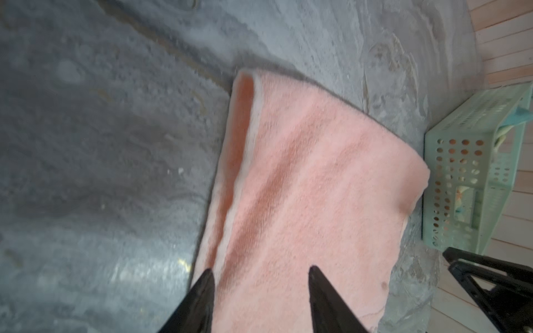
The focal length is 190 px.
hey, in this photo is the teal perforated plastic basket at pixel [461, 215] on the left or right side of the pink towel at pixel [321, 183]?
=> right
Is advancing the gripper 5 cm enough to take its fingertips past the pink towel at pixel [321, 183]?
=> no
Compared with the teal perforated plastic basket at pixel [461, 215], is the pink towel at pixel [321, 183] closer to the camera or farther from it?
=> closer
